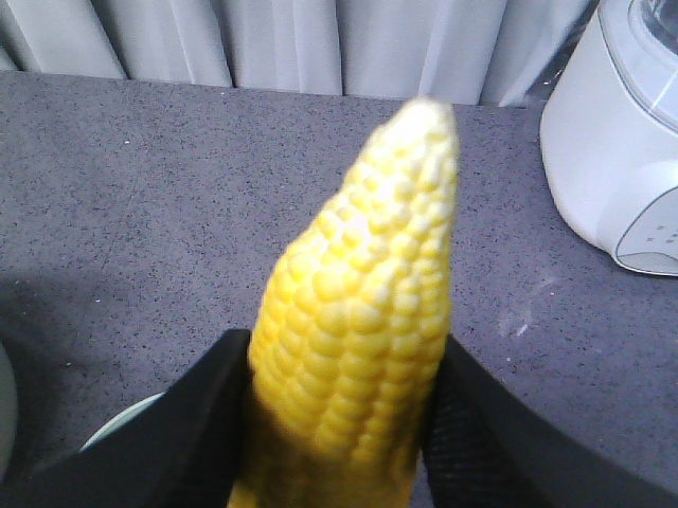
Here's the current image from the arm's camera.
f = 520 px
(1) If you measured straight from point (237, 359) to point (527, 186) with a ruler, what would you get?
[A] 27 in
[B] 38 in
[C] 19 in
Solution: C
(2) I need to know which of point (237, 359) and point (527, 186) is farther from the camera.
[A] point (527, 186)
[B] point (237, 359)
Solution: A
(3) Point (412, 363) is how far from the camera?
[A] 6 in
[B] 4 in
Solution: B
(4) From the camera, how far is point (498, 17)?
[A] 10 in
[B] 21 in
Solution: B
(5) From the camera's point of view, is point (586, 451) or point (93, 402) farther away?
[A] point (586, 451)
[B] point (93, 402)
Solution: B
